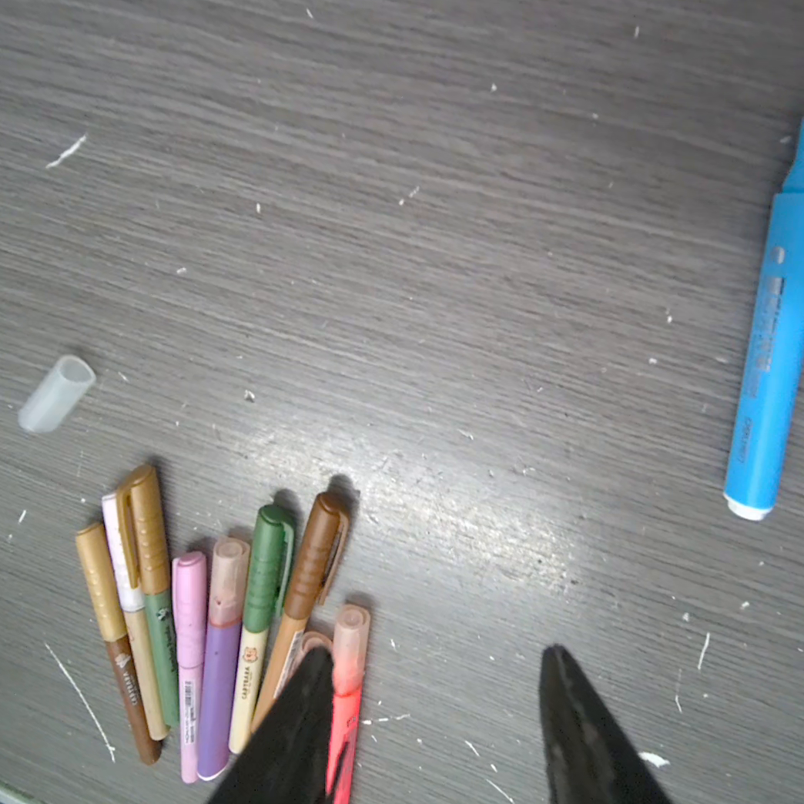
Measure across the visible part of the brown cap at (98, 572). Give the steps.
True span ~ 5.8 cm
Opposite edges: (88, 527), (113, 641)
Apparent span = sqrt((113 - 88)**2 + (641 - 527)**2) = 117 px
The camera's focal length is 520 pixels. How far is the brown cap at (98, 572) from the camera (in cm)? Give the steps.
Depth = focal length * true span / apparent span = 520 * 5.8 / 117 = 25.8 cm
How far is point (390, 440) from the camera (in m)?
0.214
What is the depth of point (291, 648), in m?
0.241
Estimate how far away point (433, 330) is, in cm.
19.8
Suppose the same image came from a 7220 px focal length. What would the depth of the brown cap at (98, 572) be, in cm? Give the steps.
Depth = focal length * true span / apparent span = 7220 * 5.8 / 117 = 357.9 cm
